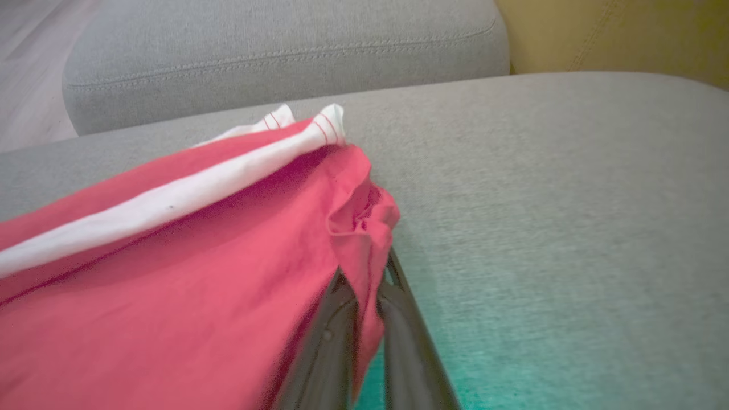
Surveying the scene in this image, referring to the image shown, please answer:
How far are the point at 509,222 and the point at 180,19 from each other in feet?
1.276

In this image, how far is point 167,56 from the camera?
0.940 feet

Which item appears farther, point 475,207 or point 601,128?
point 601,128

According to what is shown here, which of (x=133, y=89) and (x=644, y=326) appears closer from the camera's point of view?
(x=644, y=326)

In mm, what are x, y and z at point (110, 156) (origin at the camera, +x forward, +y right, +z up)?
(176, -165, 46)

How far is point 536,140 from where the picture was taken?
161 millimetres

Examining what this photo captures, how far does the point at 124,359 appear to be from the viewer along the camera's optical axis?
3.57 inches

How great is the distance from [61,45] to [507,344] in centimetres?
171.3

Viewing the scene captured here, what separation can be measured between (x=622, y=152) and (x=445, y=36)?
22.1 centimetres

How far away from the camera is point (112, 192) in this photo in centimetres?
12.2

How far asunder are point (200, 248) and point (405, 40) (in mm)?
289

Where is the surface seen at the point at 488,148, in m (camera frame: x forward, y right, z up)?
(0.158, 0.070, 0.045)

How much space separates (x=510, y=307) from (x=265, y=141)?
13.0cm

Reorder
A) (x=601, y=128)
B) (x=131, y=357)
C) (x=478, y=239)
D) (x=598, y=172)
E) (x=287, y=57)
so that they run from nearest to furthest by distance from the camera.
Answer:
(x=131, y=357) → (x=478, y=239) → (x=598, y=172) → (x=601, y=128) → (x=287, y=57)

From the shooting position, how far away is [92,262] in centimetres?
11.6

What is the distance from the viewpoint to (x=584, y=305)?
10.9 cm

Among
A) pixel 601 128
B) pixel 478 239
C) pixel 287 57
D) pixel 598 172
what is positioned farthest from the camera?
pixel 287 57

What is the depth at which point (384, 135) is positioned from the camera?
0.552 feet

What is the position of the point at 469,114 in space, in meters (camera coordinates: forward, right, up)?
(0.179, 0.067, 0.073)

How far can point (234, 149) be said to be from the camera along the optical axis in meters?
0.133

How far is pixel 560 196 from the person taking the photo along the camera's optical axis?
0.450 feet

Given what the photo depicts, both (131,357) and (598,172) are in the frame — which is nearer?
(131,357)

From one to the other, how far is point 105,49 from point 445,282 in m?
0.426
